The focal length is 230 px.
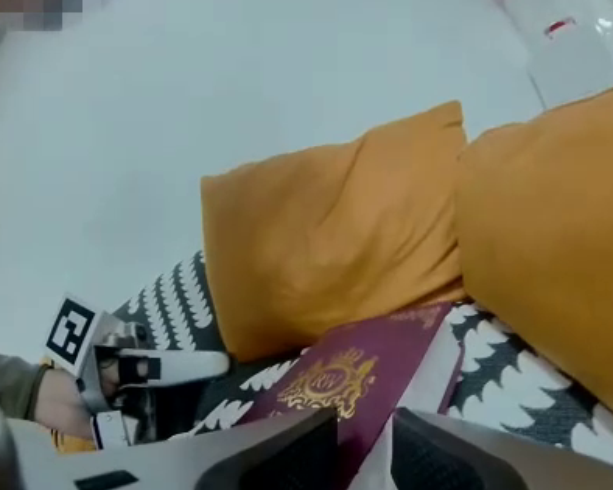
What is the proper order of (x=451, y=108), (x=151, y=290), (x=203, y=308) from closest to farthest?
(x=451, y=108), (x=203, y=308), (x=151, y=290)

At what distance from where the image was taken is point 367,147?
418mm

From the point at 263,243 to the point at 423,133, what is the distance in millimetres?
341

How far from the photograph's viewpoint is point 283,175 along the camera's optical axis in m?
0.46

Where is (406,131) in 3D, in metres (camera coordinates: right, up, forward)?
(0.170, 0.213, 0.393)

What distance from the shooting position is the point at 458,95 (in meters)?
0.54

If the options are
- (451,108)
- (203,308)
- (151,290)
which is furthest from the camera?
(151,290)

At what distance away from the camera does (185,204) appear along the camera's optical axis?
26.65 inches

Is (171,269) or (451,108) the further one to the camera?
(171,269)

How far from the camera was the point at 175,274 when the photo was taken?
0.59 m

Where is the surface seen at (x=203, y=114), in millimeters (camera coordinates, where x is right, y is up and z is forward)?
(-287, 356, 622)

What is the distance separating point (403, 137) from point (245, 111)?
0.43 meters

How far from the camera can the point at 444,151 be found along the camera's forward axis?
1.140ft

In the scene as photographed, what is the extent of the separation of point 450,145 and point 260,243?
366mm

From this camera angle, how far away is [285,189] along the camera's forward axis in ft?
1.46

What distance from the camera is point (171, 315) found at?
0.57 m

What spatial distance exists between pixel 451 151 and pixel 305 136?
367 millimetres

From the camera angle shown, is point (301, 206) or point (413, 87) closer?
point (301, 206)

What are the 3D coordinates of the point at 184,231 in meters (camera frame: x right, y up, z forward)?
(-0.361, 0.049, 0.698)

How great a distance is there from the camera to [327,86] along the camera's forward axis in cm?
58.3

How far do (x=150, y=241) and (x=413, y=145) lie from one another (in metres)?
0.76

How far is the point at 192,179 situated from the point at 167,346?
439 millimetres
